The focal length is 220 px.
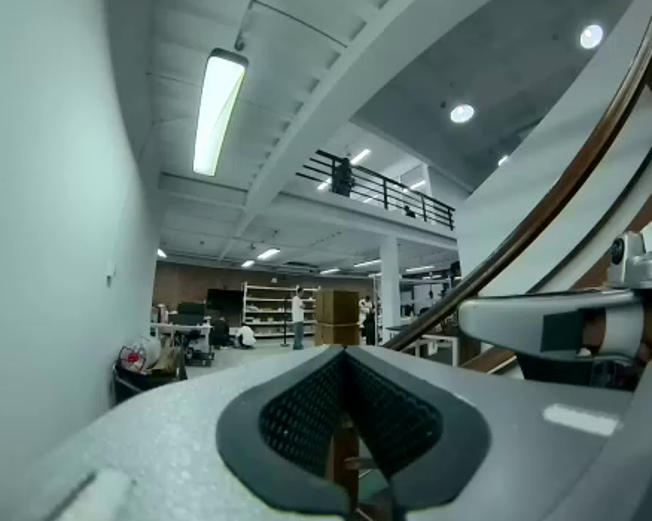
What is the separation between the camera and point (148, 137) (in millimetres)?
1584

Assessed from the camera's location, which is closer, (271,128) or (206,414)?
(206,414)

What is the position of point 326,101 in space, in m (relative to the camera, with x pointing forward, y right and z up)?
(1.285, -0.008, 1.056)

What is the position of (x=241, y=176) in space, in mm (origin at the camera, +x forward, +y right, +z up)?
(2606, -1063, 1034)

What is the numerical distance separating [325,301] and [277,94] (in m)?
1.57

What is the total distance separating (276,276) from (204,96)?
14.558ft

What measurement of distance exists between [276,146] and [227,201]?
121.1 cm

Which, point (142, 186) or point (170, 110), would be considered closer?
point (170, 110)

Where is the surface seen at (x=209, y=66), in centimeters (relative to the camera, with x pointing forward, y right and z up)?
(78.1, -57.8, 90.4)

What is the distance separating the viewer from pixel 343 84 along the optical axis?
3.711 feet

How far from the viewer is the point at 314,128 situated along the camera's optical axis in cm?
155.8

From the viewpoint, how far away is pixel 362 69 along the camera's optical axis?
1.01 meters

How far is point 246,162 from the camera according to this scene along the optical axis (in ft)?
7.66

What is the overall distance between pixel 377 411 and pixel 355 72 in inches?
59.12

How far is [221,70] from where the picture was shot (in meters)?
0.81

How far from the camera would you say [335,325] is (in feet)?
3.14

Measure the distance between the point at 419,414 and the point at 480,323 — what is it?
3.44 inches

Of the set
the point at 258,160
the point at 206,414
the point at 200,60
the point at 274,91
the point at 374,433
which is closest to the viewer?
the point at 206,414

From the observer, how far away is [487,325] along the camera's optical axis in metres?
0.12

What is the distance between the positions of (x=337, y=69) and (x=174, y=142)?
1.76 m

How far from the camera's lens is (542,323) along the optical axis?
84 mm

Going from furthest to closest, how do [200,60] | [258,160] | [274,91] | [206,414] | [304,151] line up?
[258,160], [304,151], [274,91], [200,60], [206,414]

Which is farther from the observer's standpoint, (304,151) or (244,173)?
(244,173)
